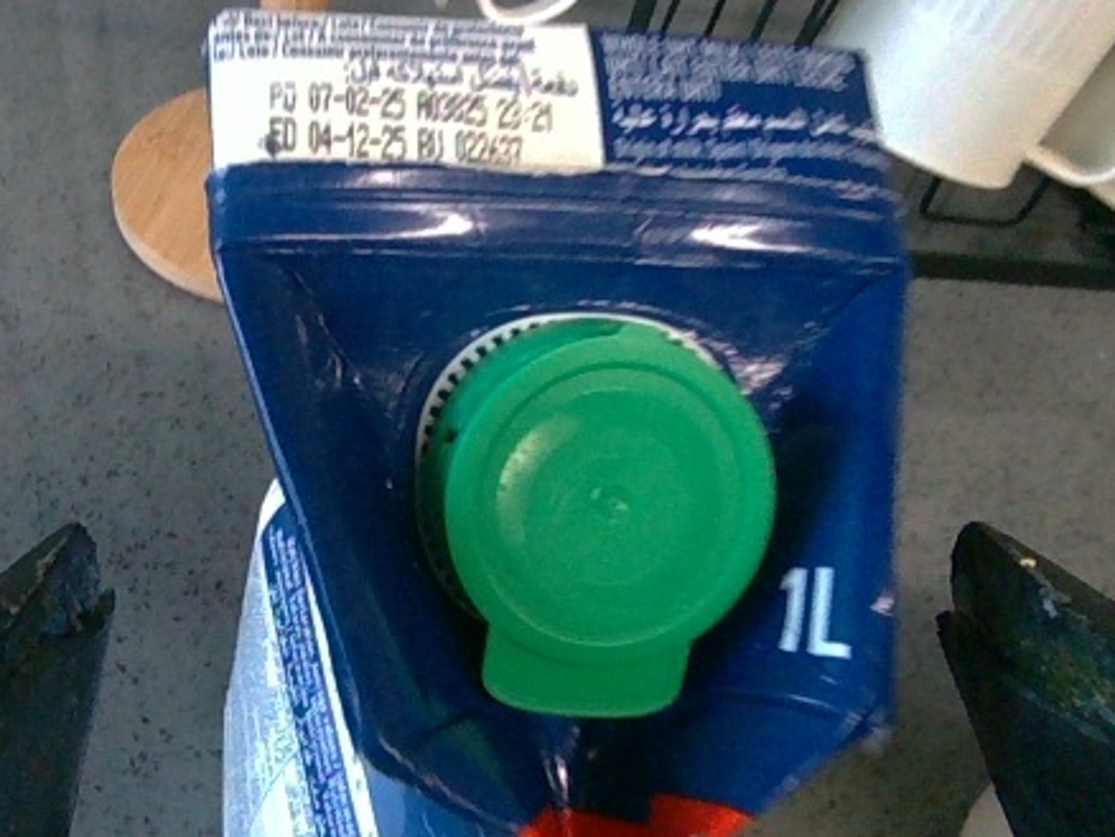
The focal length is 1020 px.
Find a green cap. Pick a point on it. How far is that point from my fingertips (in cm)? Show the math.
Where the fingertips would meet: pixel (507, 540), depth ≈ 10.2 cm
Green cap: pixel (599, 502), depth ≈ 8.1 cm
Forward = object depth - fingertip depth = 8.1 - 10.2 = -2.1 cm
Right of the fingertips ≈ 0.6 cm
Down from the fingertips ≈ -0.7 cm
Distance = √(forward² + right² + down²) = √((-2.1)² + 0.6² + (-0.7)²) = 2.3 cm
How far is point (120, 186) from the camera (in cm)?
36.1
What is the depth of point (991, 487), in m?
0.333
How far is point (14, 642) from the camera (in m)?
0.079
